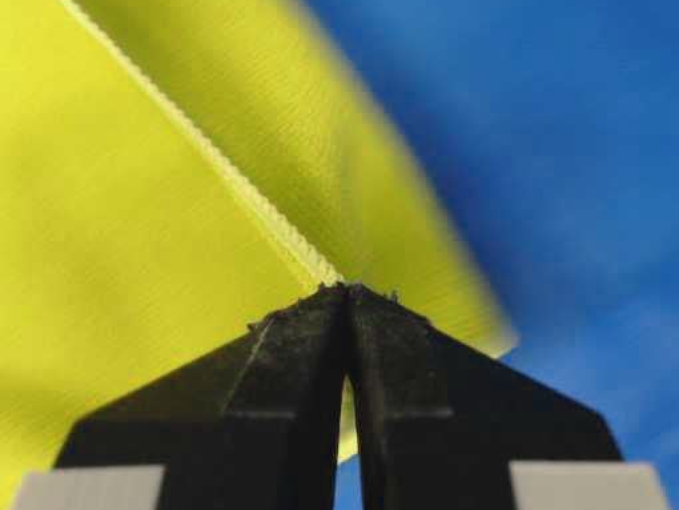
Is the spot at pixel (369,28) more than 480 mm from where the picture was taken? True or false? false
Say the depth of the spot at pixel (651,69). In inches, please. That's 8.7 in.
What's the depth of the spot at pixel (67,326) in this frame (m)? Looks like 0.216 m.
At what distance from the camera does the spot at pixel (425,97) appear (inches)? That's 8.8 in.
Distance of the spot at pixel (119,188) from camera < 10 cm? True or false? false
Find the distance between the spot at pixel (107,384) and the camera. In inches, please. That's 8.4 in.
